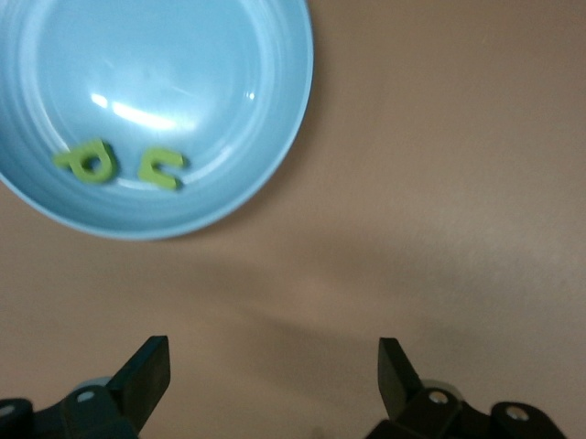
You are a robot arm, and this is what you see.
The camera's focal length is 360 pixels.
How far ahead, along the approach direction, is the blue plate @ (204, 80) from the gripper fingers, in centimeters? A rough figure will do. 6 cm
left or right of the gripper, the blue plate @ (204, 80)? left
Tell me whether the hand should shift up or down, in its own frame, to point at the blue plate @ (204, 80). up
